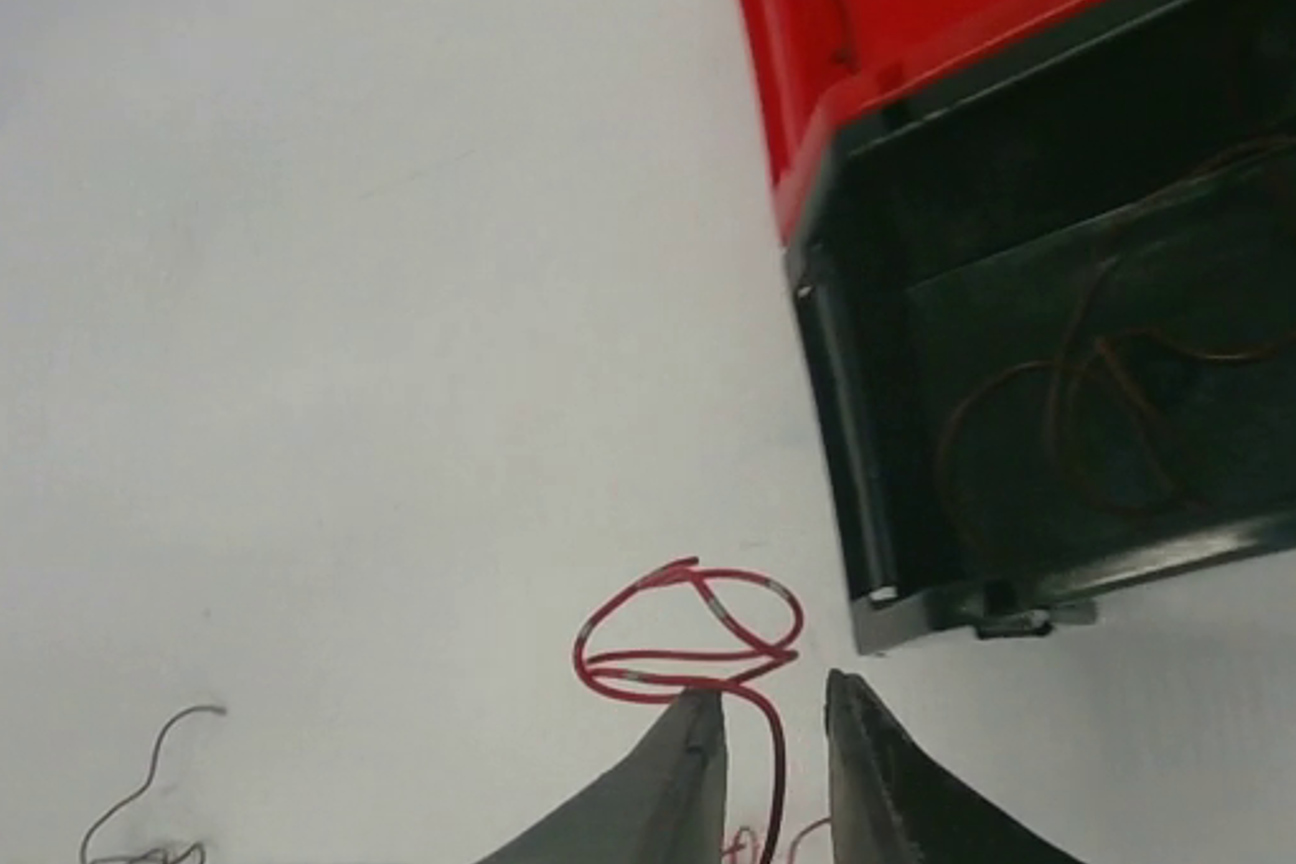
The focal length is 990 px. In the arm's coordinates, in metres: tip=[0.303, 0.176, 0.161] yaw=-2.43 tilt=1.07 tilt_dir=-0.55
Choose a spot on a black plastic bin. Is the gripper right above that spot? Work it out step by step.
Black plastic bin: at (1020, 199)
Going straight down, the gripper lands at: (1037, 690)
Error right in the image ≈ 0.008 m
Error up in the image ≈ 0.128 m
Image right, in the arm's axes = (cos(yaw), sin(yaw)) = (cos(-2.43), sin(-2.43)) = (-0.757, -0.653)
Image up, in the arm's axes = (-sin(yaw), cos(yaw)) = (0.653, -0.757)
Move = error right × image right + error up × image up = 0.008 × (-0.757, -0.653) + 0.128 × (0.653, -0.757) = (0.078, -0.102) m
Target = tip + move = (0.303, 0.176) + (0.078, -0.102) = (0.381, 0.074) m
Length of the move = √(0.078² + (-0.102)²) = 0.128 m
Lined up (within 0.02 m)? 0.128 ≥ 0.02, so no
